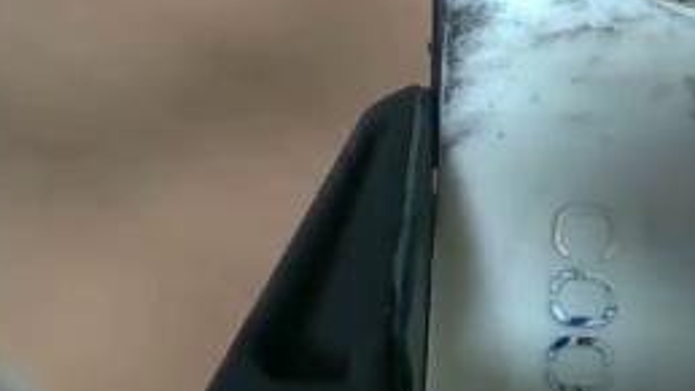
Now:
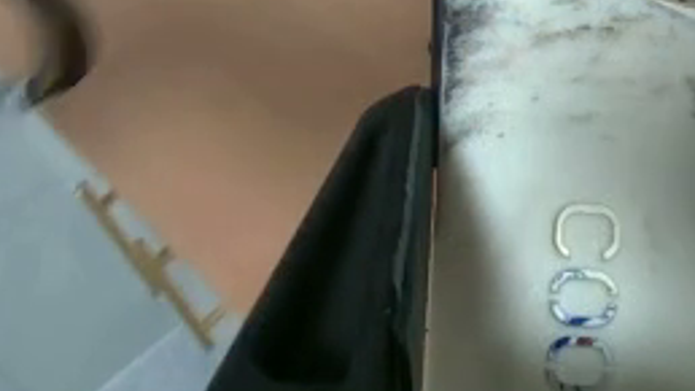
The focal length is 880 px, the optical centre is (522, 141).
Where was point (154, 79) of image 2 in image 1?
out of view
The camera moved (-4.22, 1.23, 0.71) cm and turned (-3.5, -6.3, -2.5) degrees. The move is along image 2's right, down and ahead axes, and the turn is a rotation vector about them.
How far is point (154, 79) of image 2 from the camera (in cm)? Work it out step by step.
Same point in image 1: out of view, so can't triangulate
Depth ≈ 65.0 cm
